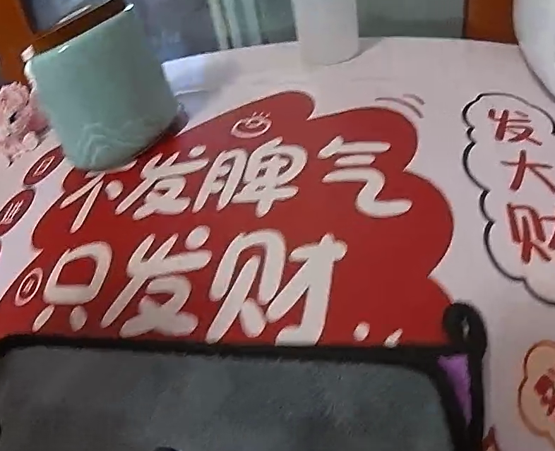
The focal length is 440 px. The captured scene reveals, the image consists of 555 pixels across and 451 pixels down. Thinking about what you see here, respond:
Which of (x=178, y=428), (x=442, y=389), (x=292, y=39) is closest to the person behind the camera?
(x=442, y=389)

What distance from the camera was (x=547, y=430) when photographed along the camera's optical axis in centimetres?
14.1

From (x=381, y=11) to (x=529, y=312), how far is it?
0.436 m

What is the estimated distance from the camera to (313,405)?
17.0 centimetres

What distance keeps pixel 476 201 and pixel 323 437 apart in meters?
0.170

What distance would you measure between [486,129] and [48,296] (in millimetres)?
340

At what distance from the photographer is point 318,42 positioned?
413 millimetres

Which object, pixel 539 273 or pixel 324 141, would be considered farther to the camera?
pixel 324 141

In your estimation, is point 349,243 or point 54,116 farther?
point 54,116

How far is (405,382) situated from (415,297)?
0.054m

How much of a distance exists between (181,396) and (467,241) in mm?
172

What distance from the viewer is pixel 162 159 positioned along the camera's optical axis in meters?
0.353

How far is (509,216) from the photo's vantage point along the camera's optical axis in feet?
0.760

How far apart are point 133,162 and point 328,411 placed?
0.927 feet

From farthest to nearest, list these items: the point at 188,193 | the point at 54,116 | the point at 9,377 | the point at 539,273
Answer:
the point at 54,116 → the point at 188,193 → the point at 9,377 → the point at 539,273

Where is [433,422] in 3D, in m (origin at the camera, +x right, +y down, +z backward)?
(0.060, 0.077, -0.149)

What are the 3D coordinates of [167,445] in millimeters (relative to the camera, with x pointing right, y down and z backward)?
(-54, 95, -173)

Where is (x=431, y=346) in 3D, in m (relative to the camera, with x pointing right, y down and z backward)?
(0.067, 0.052, -0.175)

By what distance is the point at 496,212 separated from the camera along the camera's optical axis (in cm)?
23.6

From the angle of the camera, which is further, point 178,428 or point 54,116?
point 54,116

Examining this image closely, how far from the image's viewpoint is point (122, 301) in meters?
0.251

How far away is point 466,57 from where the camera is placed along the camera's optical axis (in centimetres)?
39.5

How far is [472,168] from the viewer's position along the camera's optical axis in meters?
0.268
